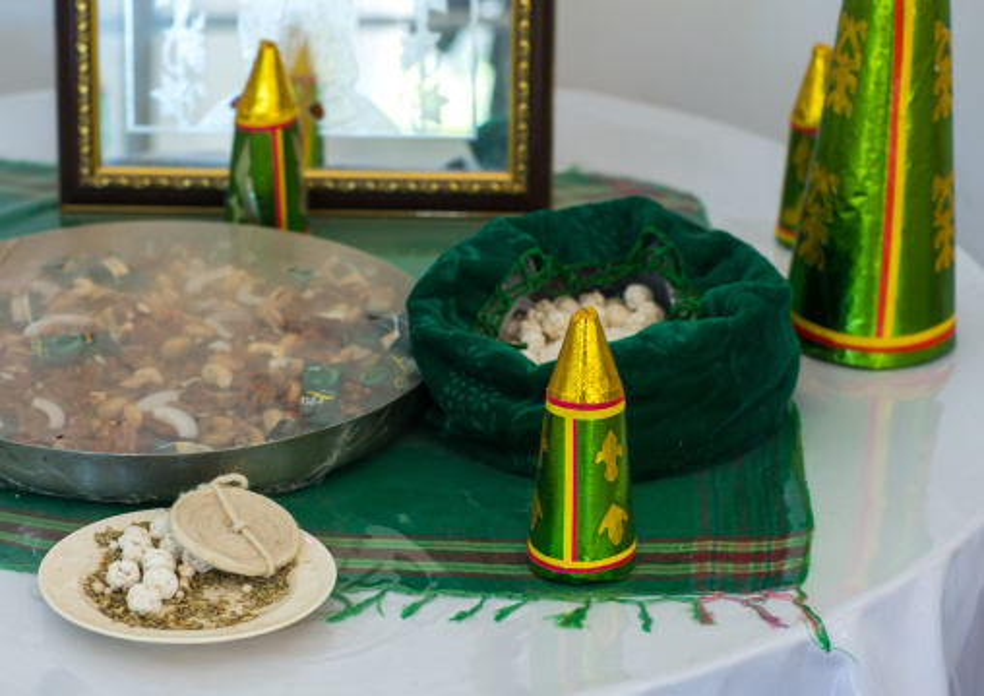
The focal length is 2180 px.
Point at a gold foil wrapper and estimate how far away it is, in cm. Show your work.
Position in the image: (585, 365)
Edge pixels: (584, 309), (587, 402)
Apparent size = √((587 - 584)² + (402 - 309)²) = 93 px
Actual size ≈ 5.6 cm
Depth = focal length · actual size / apparent size = 2180 · 5.6 / 93 = 131.3 cm
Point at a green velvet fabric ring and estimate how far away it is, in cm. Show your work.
Position in the image: (659, 365)
Edge pixels: (411, 318), (799, 349)
Apparent size = √((799 - 411)² + (349 - 318)²) = 389 px
Actual size ≈ 27.2 cm
Depth = focal length · actual size / apparent size = 2180 · 27.2 / 389 = 152.4 cm
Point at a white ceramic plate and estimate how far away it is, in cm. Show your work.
Position in the image: (88, 615)
Edge pixels: (37, 580), (324, 596)
Apparent size = √((324 - 37)² + (596 - 580)²) = 287 px
Actual size ≈ 17.3 cm
Depth = focal length · actual size / apparent size = 2180 · 17.3 / 287 = 131.4 cm
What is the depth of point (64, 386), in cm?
150.2
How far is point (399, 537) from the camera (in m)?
1.415
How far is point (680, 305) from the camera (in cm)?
157.3
